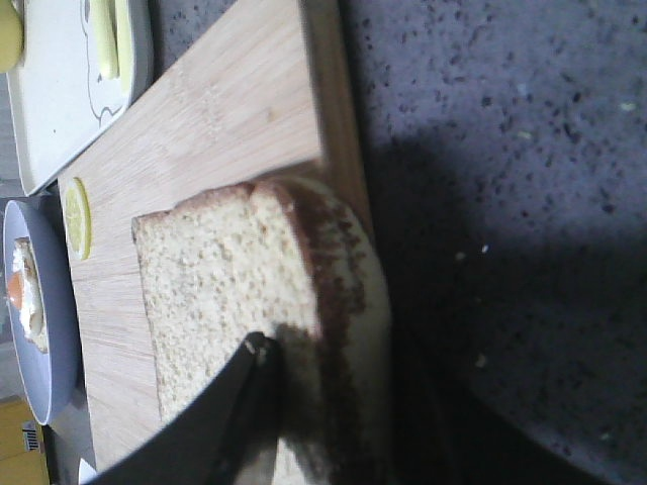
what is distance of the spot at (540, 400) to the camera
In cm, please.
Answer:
12
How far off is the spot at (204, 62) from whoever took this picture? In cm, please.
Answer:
20
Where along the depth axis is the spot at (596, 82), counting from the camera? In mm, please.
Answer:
104
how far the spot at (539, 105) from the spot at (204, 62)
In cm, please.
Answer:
13
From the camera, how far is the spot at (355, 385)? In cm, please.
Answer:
10
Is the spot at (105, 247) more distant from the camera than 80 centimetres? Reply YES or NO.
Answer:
NO
